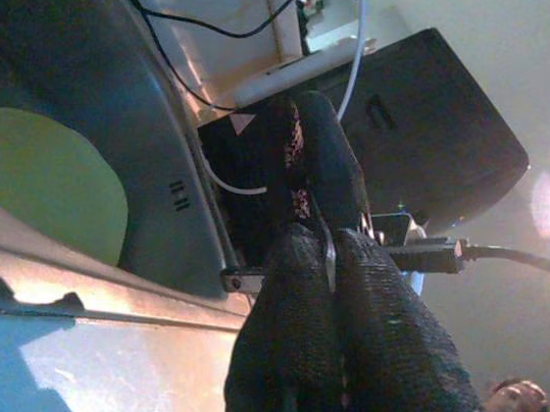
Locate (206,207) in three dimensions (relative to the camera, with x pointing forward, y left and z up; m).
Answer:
(0.501, 0.084, -0.003)

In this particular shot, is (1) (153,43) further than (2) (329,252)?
Yes

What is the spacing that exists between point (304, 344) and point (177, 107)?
1.740 feet

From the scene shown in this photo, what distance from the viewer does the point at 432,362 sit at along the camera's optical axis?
2.36 inches

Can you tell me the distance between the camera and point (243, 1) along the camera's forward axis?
610 mm

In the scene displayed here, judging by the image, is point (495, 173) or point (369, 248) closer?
point (369, 248)

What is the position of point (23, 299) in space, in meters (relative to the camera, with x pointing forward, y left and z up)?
(0.145, 0.090, -0.033)

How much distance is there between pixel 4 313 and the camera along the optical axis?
0.450 ft

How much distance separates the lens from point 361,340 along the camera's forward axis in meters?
0.065

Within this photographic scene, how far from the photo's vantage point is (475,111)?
0.609 meters

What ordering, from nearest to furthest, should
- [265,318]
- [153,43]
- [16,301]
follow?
1. [265,318]
2. [16,301]
3. [153,43]

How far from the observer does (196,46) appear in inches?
26.15

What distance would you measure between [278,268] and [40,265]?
0.122m

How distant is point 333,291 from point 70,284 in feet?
0.447

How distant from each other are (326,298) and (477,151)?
60.3 cm

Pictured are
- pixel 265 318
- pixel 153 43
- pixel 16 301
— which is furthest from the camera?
pixel 153 43

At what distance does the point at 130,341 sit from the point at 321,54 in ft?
1.689

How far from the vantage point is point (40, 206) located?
15.11 inches

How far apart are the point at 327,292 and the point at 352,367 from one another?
0.014 m

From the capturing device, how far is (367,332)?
0.065 m

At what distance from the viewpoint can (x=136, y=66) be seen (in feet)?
1.624

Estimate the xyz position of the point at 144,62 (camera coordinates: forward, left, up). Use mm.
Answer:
(498, 159, 174)

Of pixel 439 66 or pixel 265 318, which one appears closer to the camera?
pixel 265 318
